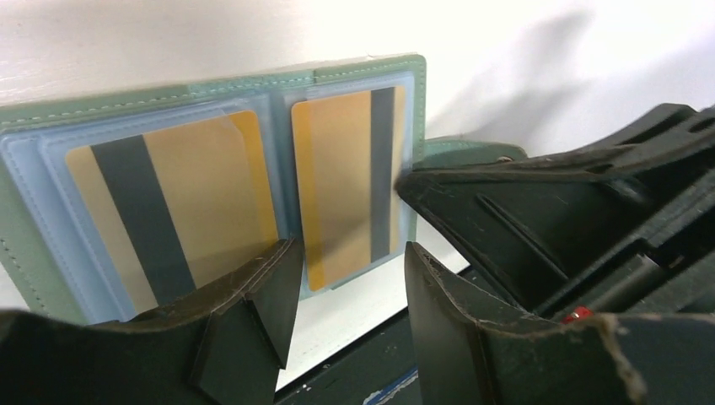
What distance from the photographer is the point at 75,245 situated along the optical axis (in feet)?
0.367

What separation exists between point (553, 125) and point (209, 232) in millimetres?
236

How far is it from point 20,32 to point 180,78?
36 millimetres

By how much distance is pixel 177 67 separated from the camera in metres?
0.109

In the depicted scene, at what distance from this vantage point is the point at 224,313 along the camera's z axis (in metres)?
0.075

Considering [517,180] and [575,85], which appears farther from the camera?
[575,85]

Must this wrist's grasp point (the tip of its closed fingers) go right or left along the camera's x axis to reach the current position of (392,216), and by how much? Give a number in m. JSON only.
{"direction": "right", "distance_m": 0.020}

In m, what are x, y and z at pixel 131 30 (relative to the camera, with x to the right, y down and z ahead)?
(-0.064, -0.048, 0.100)

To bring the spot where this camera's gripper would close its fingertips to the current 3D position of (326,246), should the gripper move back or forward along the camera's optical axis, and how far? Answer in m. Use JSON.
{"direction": "forward", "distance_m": 0.022}

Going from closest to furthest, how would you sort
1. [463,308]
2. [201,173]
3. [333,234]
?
[463,308] < [201,173] < [333,234]

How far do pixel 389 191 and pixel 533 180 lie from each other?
6.6cm

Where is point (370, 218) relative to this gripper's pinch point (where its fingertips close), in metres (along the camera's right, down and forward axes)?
(0.009, -0.011, 0.031)

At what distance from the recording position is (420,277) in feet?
0.343

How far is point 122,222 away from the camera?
0.382 feet

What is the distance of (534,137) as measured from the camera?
24.7 centimetres

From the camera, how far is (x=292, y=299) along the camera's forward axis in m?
0.135

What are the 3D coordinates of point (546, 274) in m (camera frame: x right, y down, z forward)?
(0.076, 0.028, 0.151)

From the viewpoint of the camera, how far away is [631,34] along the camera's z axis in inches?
10.61

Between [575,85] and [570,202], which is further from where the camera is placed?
[575,85]

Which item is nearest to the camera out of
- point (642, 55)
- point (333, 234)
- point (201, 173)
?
point (201, 173)

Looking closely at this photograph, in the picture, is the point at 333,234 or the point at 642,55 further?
the point at 642,55

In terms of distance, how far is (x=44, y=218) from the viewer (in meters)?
0.105

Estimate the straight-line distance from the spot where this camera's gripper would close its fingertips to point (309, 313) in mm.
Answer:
56

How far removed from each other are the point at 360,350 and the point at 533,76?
19.6 centimetres

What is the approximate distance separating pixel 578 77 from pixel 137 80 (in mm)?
264

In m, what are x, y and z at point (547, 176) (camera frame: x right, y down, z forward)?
(0.073, -0.012, 0.144)

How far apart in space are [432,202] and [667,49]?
0.311m
